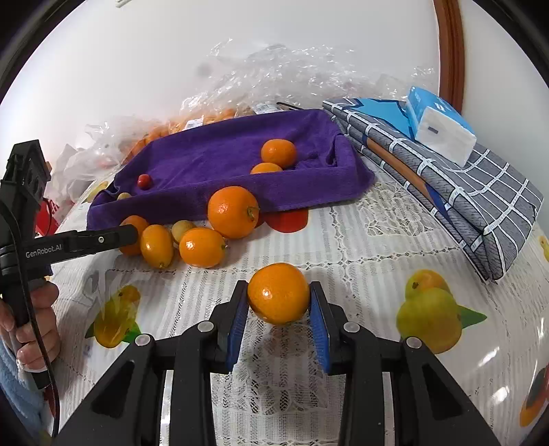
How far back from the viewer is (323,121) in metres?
0.27

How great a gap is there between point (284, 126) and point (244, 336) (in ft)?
1.00

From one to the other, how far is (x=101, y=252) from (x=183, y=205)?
13.6 centimetres

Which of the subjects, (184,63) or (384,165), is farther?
(184,63)

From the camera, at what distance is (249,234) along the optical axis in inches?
7.15

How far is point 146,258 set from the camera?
155 mm

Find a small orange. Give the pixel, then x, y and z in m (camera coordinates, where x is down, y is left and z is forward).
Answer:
(278, 293), at (0.029, 0.000, 0.099)

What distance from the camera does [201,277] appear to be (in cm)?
15.6

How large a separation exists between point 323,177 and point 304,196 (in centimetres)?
2.3

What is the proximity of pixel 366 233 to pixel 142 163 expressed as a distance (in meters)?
0.37

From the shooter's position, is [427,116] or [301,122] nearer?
[427,116]

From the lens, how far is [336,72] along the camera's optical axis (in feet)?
1.14

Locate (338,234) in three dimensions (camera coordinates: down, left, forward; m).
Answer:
(0.001, -0.048, 0.167)

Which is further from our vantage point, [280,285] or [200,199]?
[200,199]

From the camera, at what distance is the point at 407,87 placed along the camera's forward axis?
346 mm

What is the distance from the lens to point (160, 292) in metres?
0.15

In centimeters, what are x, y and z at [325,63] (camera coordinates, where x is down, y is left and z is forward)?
(-37.0, -10.2, 34.3)

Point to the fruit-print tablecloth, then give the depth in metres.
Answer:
(360,240), 0.159 metres

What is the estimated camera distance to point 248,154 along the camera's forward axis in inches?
10.79
